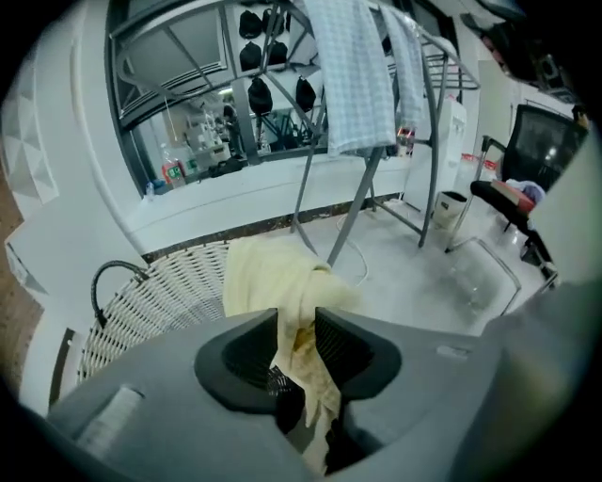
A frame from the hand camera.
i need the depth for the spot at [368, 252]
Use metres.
It's 0.708 m away.
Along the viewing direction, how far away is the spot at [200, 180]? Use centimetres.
87.0 cm or so.
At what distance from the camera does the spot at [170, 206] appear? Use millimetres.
The depth is 703 mm.
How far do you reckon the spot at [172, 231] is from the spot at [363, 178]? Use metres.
roughly 1.085 m
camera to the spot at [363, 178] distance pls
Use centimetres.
About 34.5 cm from the camera.
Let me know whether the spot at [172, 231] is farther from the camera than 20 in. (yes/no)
Yes.
